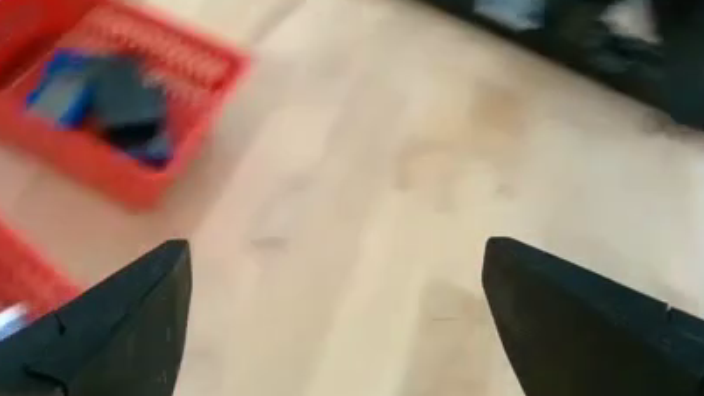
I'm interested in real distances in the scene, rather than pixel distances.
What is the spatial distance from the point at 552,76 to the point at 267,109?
0.905 feet

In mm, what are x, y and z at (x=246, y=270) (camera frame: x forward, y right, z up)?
(326, -62, -42)

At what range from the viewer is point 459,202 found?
40.7cm

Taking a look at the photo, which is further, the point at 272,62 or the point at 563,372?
the point at 272,62

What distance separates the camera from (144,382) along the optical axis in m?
0.081

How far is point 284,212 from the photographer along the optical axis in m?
0.356

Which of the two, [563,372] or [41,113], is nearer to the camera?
[563,372]

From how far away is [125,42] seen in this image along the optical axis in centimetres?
35.6

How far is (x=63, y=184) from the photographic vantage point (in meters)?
0.315

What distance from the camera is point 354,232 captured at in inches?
14.37

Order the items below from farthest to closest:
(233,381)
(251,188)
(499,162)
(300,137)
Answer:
(499,162)
(300,137)
(251,188)
(233,381)

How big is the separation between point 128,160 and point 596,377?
0.290 m

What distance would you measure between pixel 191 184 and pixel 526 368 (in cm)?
28.1

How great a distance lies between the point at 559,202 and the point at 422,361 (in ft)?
0.587

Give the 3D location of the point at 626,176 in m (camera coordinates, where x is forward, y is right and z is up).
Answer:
(0.480, 0.216, 0.019)

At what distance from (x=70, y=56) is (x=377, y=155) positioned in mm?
218

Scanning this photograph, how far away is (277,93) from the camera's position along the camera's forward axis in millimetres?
411

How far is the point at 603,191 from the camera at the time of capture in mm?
460

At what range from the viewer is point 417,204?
0.394 meters

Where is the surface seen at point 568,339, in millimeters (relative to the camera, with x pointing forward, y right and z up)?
(86, 30, -20)

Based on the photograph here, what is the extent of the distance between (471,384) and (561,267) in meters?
0.258

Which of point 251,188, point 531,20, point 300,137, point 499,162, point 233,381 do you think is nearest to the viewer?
point 233,381

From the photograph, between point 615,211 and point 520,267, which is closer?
point 520,267
